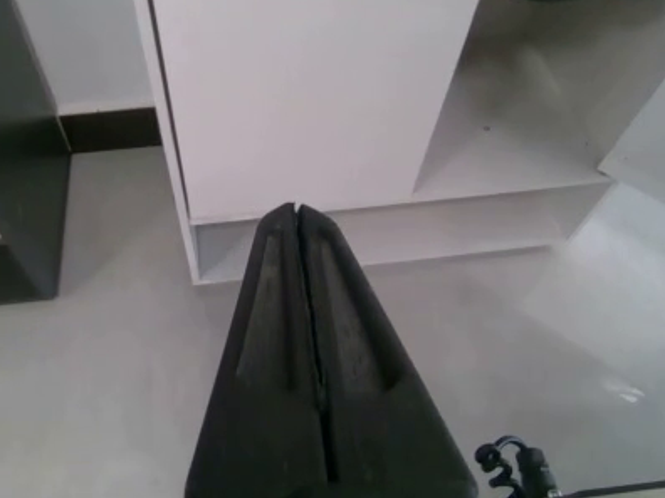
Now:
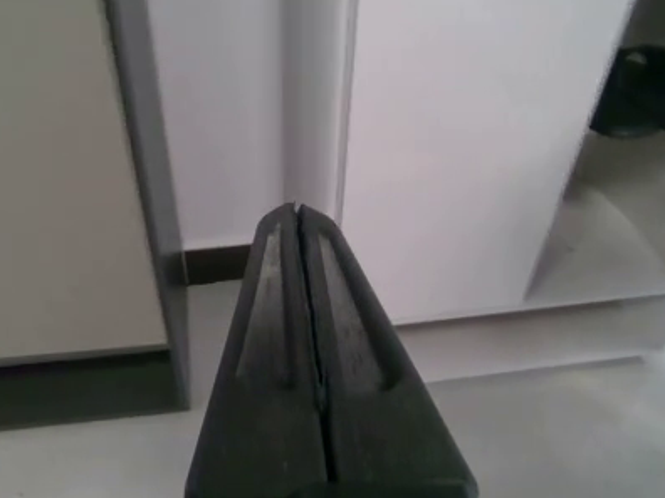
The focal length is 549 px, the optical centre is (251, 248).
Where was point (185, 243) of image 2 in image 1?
[59, 107]
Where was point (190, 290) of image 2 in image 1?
[75, 160]
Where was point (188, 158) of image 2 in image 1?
[38, 6]
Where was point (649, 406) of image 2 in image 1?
[541, 298]
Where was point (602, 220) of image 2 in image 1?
[530, 89]
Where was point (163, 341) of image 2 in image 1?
out of view
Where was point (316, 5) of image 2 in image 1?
out of view
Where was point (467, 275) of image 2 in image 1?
[343, 166]
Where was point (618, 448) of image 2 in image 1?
[498, 342]
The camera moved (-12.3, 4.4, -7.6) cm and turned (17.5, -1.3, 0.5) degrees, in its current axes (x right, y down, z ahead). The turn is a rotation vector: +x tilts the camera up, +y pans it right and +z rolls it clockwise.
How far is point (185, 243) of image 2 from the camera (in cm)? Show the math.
Match in image 1: (59, 107)
Lens distortion: small
Corrected for the turn = (59, 107) rotated by (-17.5, 1.3, -0.5) degrees = (78, 280)
Shift in x = 78 - 185 = -107 px
Pixels from centre = 78 - 251 = -173 px
Depth = (focal length * move right - pixels from centre * move ahead) / shift = (549 * (-12.3) - (-173) * (-7.6)) / (-107) = (-6752.7 - 1314.8) / (-107) = -8067.5 / (-107) = 75.4 cm
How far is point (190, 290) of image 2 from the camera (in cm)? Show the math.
Match in image 1: (75, 160)
Lens distortion: small
Corrected for the turn = (75, 160) rotated by (-17.5, 1.3, -0.5) degrees = (89, 331)
Shift in x = 89 - 190 = -101 px
Pixels from centre = 89 - 251 = -162 px
Depth = (focal length * move right - pixels from centre * move ahead) / shift = (549 * (-12.3) - (-162) * (-7.6)) / (-101) = (-6752.7 - 1231.2) / (-101) = -7983.9 / (-101) = 79.0 cm
